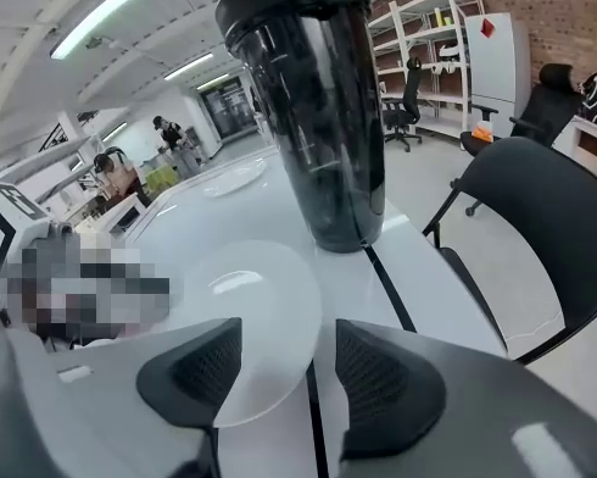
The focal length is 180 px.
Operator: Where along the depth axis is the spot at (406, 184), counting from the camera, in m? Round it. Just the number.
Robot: 1.5
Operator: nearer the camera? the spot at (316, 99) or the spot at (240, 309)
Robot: spot at (316, 99)
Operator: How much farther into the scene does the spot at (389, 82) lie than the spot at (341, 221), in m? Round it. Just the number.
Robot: 2.6
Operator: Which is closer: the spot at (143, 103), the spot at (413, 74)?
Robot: spot at (413, 74)
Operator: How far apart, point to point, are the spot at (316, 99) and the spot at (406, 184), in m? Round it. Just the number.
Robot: 1.8
